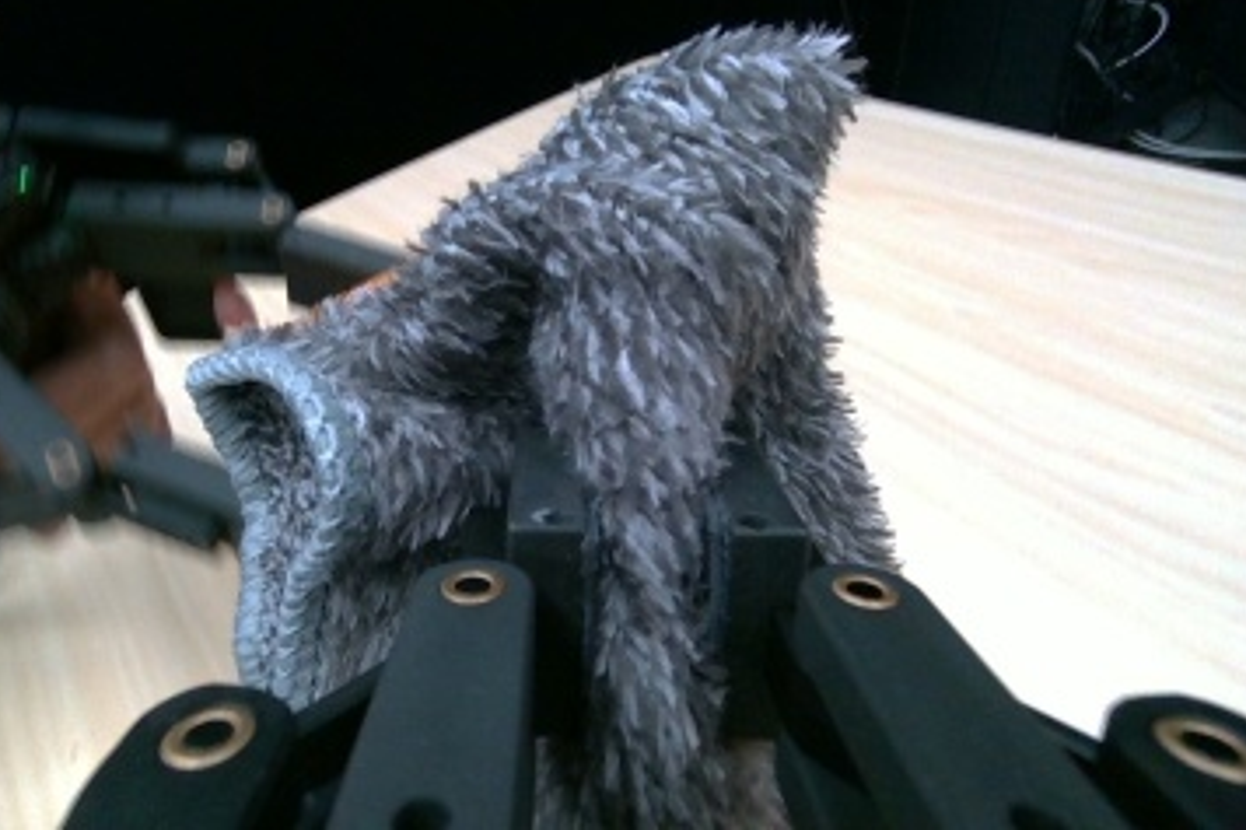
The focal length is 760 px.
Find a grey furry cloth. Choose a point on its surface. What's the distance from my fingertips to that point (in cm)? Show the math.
Where the fingertips would meet: at (608, 453), depth ≈ 11.2 cm
Grey furry cloth: at (603, 306), depth ≈ 8.1 cm
Ahead = object depth - fingertip depth = 8.1 - 11.2 = -3.1 cm
Right of the fingertips ≈ -0.3 cm
Down from the fingertips ≈ -1.7 cm
Distance = √(ahead² + right² + down²) = √((-3.1)² + (-0.3)² + (-1.7)²) = 3.5 cm
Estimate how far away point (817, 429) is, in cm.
9.8
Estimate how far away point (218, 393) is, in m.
0.10
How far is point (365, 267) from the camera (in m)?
0.17
